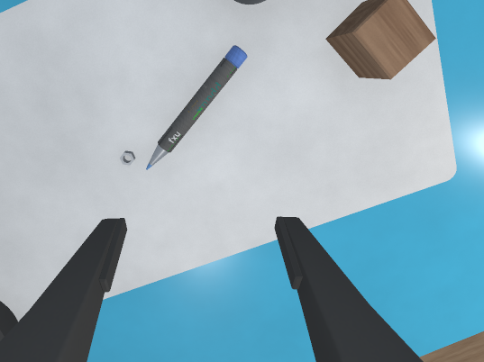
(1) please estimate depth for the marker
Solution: Around 19.0 centimeters.
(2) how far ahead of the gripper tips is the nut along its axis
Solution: Around 10.4 centimeters forward.
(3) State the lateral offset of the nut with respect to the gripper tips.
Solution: 5.7 centimeters left to line up with the nut.
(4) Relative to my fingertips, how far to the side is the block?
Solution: It comes to 10.5 centimeters right.
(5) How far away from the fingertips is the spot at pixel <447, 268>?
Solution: 27.9 centimeters in a straight line.
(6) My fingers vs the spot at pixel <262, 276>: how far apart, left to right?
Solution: Maybe 5.4 centimeters right.
